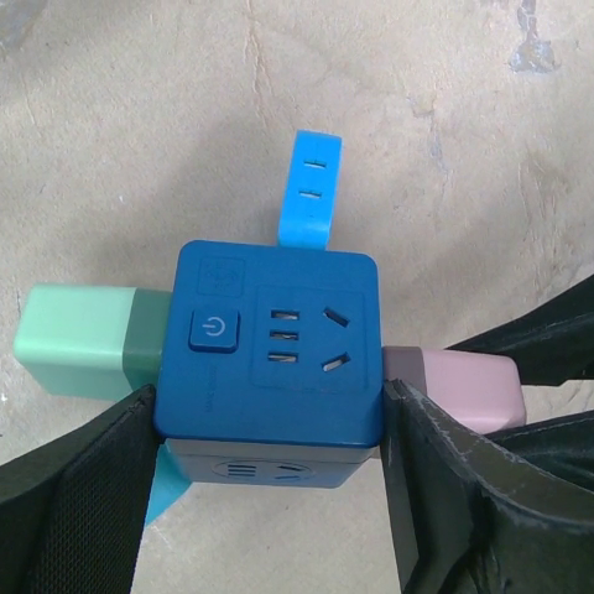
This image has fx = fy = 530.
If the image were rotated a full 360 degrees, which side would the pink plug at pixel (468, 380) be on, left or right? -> right
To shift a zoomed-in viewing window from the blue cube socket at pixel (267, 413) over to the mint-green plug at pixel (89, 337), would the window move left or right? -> left
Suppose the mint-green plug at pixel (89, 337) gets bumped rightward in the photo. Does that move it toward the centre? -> yes
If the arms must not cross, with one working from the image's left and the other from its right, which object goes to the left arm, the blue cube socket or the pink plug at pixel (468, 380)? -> the blue cube socket
